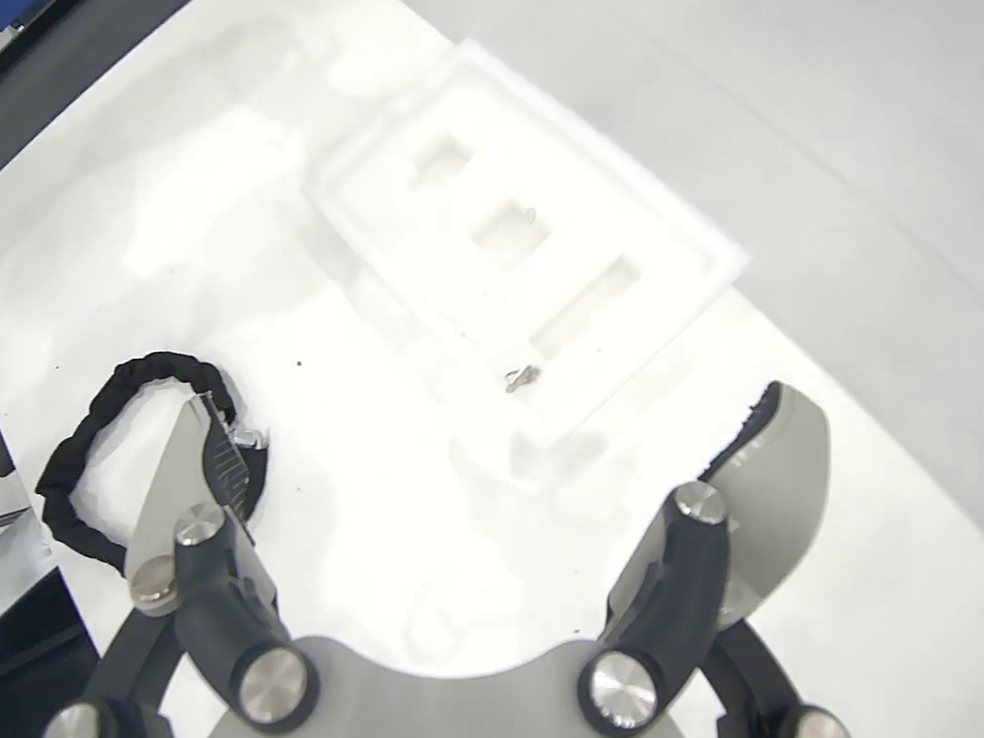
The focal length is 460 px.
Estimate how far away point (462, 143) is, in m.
0.389
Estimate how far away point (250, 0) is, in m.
0.500
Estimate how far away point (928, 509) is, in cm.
30.1
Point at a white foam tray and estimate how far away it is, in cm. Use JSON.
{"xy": [523, 237], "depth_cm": 36.6}
